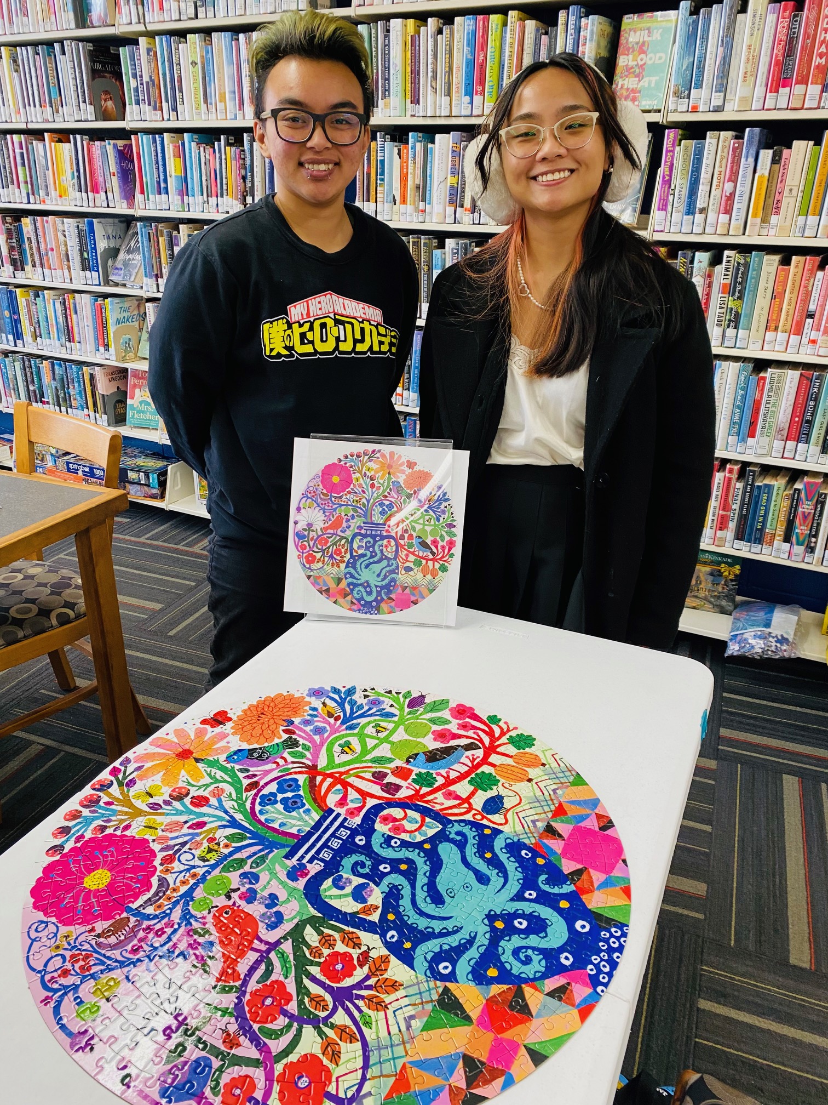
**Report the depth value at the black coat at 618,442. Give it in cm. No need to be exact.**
The camera is 141 centimeters from the black coat at 618,442.

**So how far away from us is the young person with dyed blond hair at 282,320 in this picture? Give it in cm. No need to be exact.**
145 centimeters or so.

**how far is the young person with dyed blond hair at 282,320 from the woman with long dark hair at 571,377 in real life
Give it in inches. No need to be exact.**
My estimate is 17 inches.

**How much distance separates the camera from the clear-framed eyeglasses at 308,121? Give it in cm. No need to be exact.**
Depth: 141 centimeters.

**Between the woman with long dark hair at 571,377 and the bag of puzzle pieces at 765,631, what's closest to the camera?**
The woman with long dark hair is closest.

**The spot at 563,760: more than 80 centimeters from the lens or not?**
Yes.

